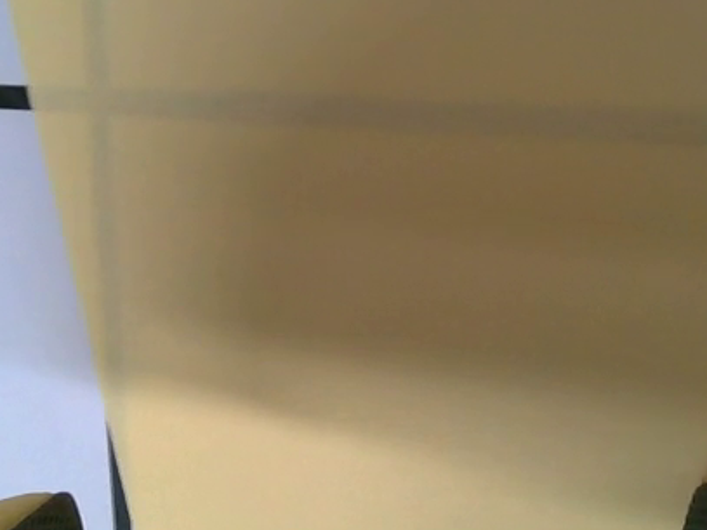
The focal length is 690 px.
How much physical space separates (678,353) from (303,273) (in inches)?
2.18

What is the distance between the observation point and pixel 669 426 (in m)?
0.095

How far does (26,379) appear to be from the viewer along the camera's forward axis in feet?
0.423

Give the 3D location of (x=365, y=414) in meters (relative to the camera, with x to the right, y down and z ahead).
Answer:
(0.002, 0.024, 0.109)

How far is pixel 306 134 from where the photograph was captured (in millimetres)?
102

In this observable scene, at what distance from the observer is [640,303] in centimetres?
9.3

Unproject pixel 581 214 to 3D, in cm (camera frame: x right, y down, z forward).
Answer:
(3.1, -0.7, 9.2)

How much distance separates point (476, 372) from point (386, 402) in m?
0.015

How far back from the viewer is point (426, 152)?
9.7 centimetres

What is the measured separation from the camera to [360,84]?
0.097m

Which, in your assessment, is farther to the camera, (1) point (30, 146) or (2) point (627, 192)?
(1) point (30, 146)

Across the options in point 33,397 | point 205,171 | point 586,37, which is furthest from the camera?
point 33,397

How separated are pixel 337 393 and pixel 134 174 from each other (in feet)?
0.158

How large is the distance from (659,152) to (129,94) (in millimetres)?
79

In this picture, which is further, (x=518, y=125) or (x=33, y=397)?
(x=33, y=397)

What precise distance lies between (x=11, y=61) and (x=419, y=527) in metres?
0.102

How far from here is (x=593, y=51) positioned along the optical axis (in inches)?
3.44

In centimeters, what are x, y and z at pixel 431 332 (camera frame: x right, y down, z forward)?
(1.2, 1.0, 10.3)

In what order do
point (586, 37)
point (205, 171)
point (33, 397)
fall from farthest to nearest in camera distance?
point (33, 397)
point (205, 171)
point (586, 37)

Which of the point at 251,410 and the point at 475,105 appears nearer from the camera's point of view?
the point at 475,105

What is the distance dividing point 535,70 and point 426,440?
57 mm

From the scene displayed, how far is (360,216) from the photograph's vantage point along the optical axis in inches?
4.01

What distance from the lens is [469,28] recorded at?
3.60 inches
